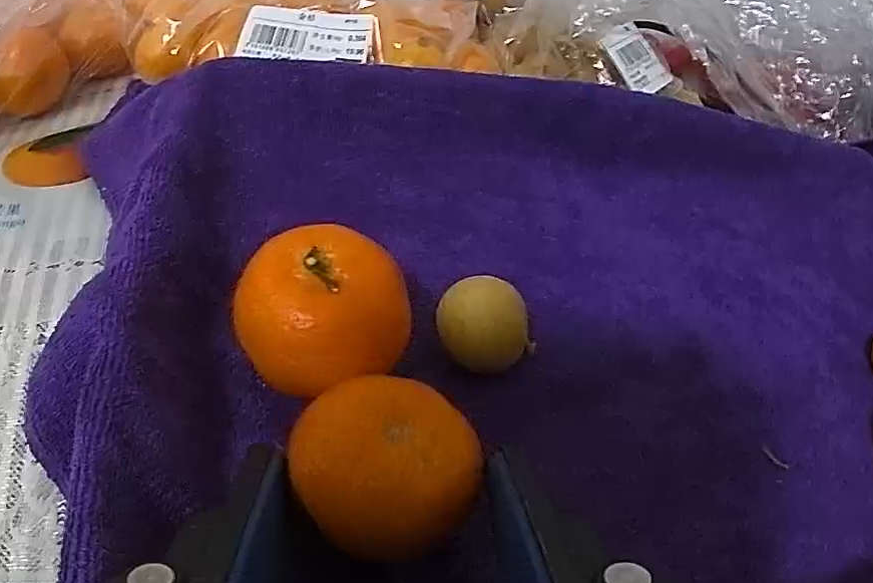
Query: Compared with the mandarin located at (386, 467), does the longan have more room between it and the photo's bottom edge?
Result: yes
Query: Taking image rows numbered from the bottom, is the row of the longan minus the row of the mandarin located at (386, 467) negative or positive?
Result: positive
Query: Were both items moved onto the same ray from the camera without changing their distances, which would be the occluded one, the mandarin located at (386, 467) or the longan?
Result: the longan
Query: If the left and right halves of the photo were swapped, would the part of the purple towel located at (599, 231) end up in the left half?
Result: yes
